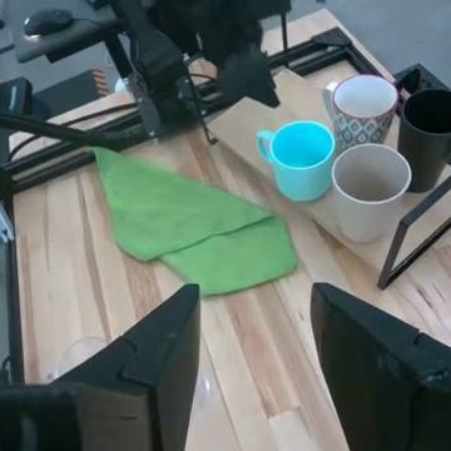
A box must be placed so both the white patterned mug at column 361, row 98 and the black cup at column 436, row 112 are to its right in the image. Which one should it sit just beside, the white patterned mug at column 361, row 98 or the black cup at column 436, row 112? The white patterned mug
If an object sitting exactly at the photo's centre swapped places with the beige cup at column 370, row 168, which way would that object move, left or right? Right
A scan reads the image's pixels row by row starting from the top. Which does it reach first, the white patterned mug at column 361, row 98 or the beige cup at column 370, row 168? The white patterned mug
